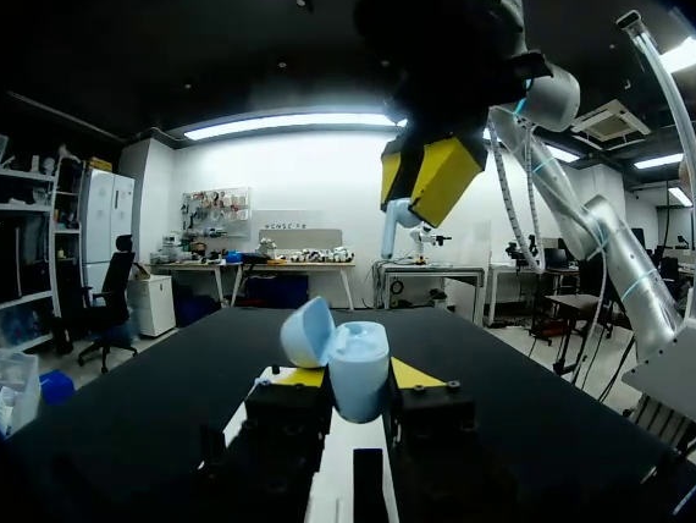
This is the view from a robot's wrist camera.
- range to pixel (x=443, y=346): 1.5 ft
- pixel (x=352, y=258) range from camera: 9.5 ft
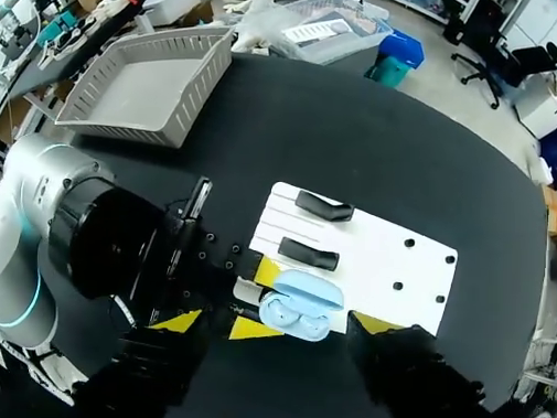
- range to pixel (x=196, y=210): 0.6 ft
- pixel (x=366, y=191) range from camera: 1.0 ft
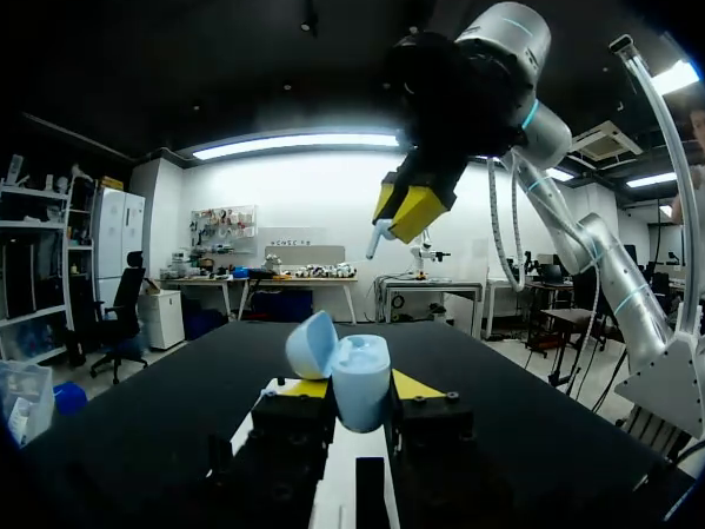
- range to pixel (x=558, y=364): 2.4 ft
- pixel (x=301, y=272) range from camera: 9.5 ft
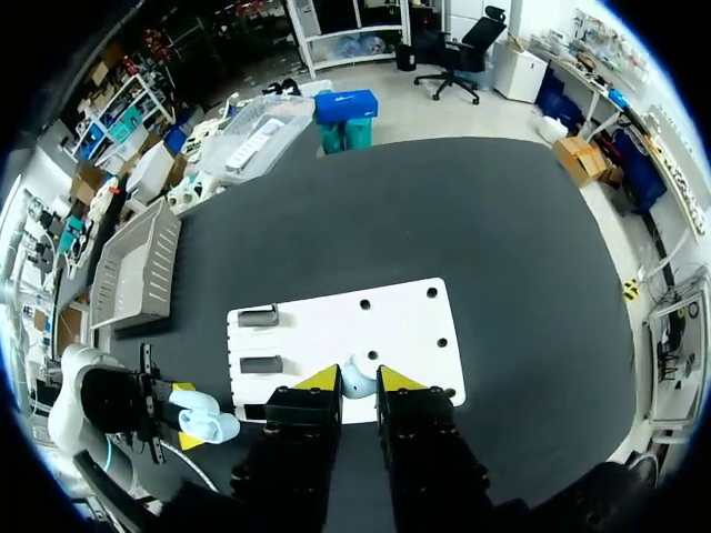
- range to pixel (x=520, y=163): 1.1 ft
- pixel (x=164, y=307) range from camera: 1.0 ft
